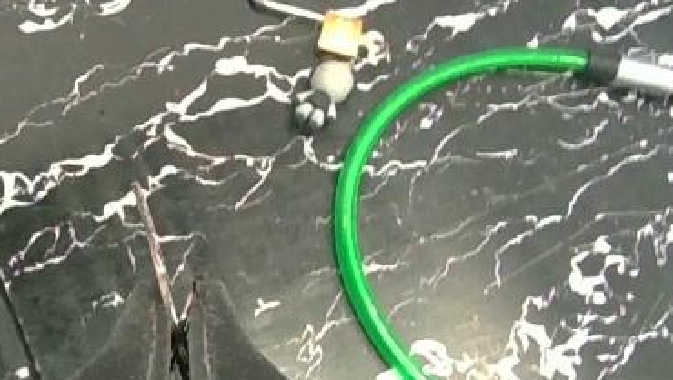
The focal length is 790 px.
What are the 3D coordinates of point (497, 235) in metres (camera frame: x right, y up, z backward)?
(0.096, -0.028, -0.510)

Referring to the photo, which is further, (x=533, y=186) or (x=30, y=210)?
(x=533, y=186)

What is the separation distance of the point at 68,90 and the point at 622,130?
0.364 meters

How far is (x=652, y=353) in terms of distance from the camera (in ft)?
1.652

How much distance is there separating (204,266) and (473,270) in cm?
16.3

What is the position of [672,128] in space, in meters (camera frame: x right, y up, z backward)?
(0.218, 0.041, -0.569)

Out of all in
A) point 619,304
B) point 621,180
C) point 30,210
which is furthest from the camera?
point 621,180

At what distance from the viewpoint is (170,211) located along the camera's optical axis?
466 mm

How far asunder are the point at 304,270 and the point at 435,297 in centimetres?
7.9

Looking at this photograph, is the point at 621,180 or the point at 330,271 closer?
the point at 330,271

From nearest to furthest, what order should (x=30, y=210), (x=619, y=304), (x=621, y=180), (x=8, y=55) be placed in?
(x=30, y=210)
(x=8, y=55)
(x=619, y=304)
(x=621, y=180)

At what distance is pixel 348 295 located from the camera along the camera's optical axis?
0.471 metres

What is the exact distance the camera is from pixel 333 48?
52.1 cm

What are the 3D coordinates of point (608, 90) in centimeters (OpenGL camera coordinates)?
(17.8, 6.7, -57.0)

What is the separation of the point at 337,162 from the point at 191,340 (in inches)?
15.64

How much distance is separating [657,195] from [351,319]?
0.220 metres

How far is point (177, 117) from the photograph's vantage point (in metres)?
0.490

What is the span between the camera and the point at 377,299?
0.476m

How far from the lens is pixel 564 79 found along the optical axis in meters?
0.565

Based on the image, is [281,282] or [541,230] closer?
[281,282]

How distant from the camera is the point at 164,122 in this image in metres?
0.486

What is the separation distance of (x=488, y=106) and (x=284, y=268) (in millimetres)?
180

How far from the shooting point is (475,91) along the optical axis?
0.546 metres
